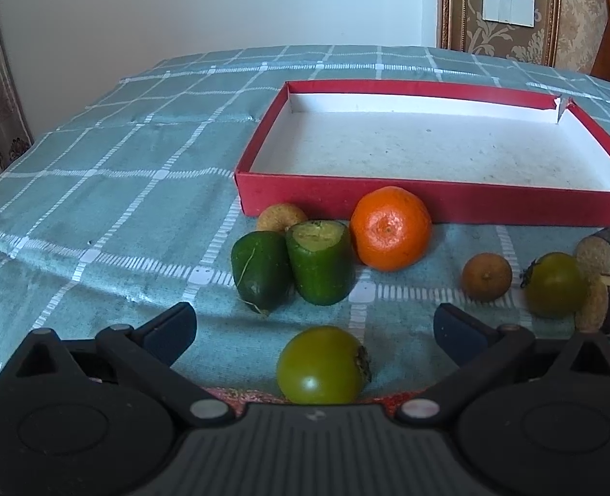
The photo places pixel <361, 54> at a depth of 21.5 inches.
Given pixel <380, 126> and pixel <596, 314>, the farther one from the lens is pixel <380, 126>.
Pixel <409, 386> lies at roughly 5.6 inches from the camera.
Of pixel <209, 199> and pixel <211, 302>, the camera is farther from pixel <209, 199>.
